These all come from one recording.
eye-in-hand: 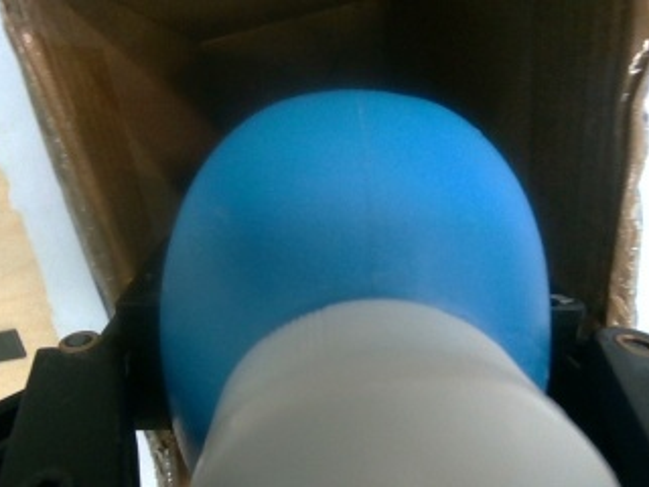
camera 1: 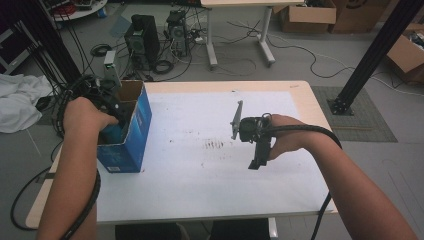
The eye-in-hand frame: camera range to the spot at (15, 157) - 24 cm.
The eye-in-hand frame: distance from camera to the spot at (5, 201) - 25 cm.
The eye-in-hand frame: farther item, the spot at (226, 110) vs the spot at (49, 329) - The spot at (49, 329).
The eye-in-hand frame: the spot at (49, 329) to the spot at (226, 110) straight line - 19 cm.
